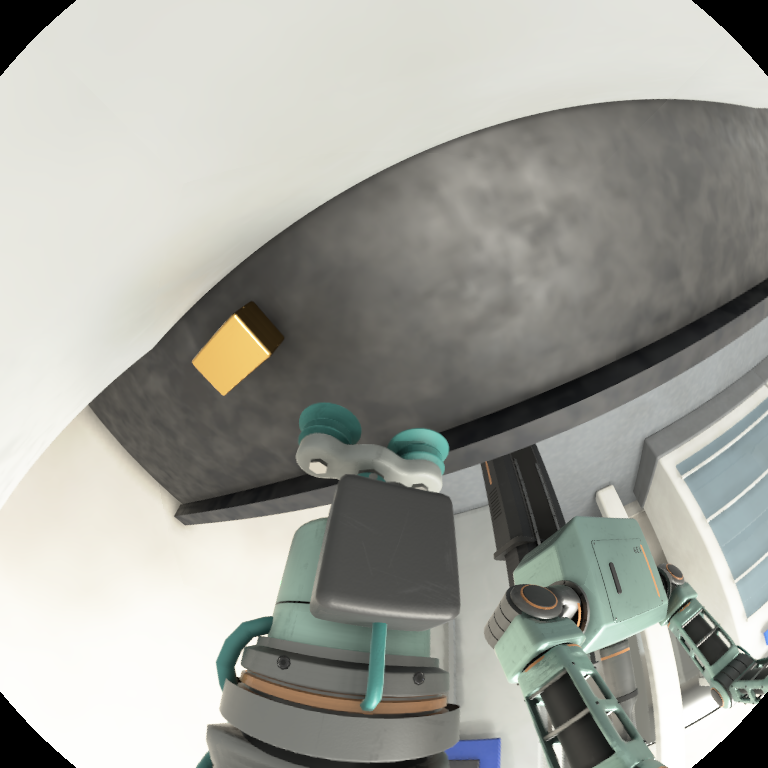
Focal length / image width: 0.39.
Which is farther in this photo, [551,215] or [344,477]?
[551,215]

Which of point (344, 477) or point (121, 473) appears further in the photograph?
point (121, 473)

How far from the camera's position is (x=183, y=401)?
0.395 m

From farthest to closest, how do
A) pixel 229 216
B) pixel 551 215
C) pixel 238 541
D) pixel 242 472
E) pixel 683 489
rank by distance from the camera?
pixel 683 489 > pixel 238 541 > pixel 242 472 > pixel 551 215 > pixel 229 216

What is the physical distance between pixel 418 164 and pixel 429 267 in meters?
0.102

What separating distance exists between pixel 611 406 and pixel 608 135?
317 mm

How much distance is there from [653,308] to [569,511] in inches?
99.39

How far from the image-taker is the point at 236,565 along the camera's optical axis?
666mm

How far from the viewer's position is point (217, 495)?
1.765 ft

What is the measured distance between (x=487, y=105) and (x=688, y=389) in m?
2.444

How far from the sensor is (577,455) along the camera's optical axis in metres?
1.684

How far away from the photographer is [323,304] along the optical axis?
0.300 meters

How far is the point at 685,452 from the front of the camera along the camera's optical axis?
1269 mm

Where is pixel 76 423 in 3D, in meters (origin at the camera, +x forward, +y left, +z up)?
(0.406, 0.695, -0.089)

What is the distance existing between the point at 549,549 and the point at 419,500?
54.6 cm

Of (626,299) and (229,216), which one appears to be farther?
(626,299)

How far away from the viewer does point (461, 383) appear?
1.118ft

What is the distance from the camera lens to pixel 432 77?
60mm

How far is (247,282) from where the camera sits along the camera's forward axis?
28.9 cm

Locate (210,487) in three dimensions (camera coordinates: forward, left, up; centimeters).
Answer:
(52.4, 36.5, -21.8)

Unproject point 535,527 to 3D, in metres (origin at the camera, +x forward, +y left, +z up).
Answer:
(0.639, -0.394, -0.373)

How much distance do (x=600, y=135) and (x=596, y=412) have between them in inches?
12.62

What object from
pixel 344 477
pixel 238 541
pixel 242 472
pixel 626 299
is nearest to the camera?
pixel 344 477
